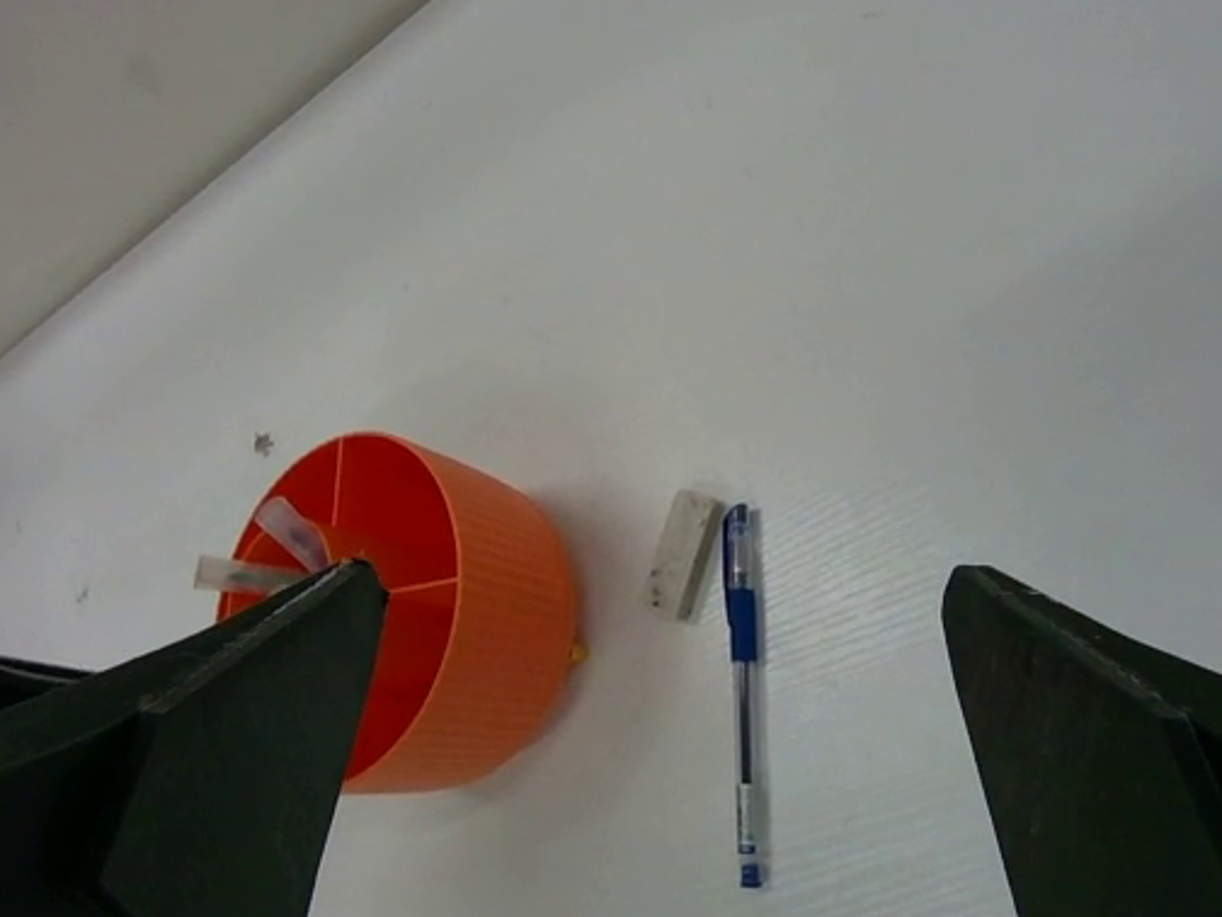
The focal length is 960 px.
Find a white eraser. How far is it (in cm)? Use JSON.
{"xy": [682, 554], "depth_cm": 40.6}
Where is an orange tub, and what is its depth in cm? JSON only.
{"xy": [478, 651], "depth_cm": 35.8}
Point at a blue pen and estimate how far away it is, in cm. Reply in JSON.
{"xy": [738, 522], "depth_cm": 40.0}
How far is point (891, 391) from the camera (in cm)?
38.6
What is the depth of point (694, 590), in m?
0.40
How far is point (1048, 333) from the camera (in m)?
0.36
